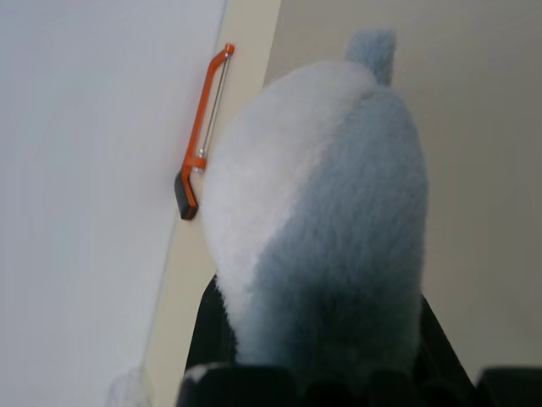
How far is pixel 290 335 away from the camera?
6.2 centimetres

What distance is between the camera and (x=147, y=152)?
50.6 cm

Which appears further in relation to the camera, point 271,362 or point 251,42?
point 251,42

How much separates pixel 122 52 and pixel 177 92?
0.092 meters

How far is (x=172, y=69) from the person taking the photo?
20.07 inches

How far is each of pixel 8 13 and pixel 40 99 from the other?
0.103 metres

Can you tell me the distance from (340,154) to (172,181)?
19.80 inches

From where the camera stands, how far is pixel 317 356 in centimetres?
6.3

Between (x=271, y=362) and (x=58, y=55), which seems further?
(x=58, y=55)

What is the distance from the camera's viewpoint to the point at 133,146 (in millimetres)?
495

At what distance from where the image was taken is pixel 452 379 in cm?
6.3

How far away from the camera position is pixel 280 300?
0.199ft

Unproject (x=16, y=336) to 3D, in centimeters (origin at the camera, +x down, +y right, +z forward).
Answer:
(18.1, -35.1, 45.0)

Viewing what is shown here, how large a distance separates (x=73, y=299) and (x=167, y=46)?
1.322 ft

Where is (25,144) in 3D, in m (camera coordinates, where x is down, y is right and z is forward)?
(-0.077, -0.317, 0.422)

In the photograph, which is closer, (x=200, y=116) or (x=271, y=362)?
(x=271, y=362)

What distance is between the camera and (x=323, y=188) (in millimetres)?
58

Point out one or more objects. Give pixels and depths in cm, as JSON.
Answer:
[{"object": "charm", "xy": [322, 213], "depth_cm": 5.8}]
